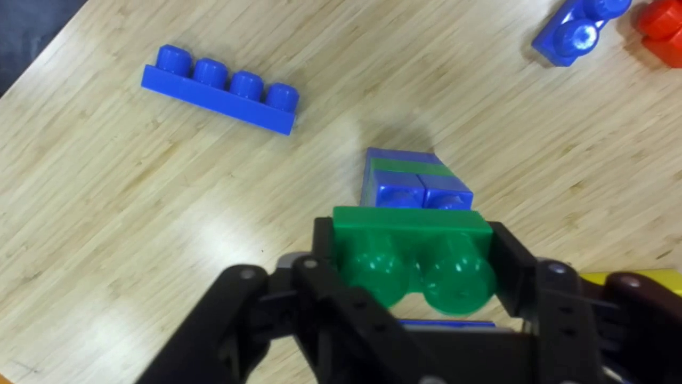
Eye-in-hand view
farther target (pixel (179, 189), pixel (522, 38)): pixel (179, 189)
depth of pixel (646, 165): 14.5in
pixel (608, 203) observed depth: 15.0in
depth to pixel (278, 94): 13.0in
